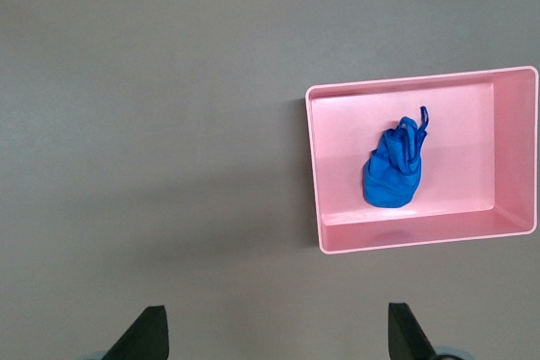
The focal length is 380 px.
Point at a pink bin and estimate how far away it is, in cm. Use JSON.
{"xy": [477, 190], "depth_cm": 63.5}
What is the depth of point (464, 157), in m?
0.62
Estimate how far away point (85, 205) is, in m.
0.63
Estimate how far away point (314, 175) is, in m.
0.56
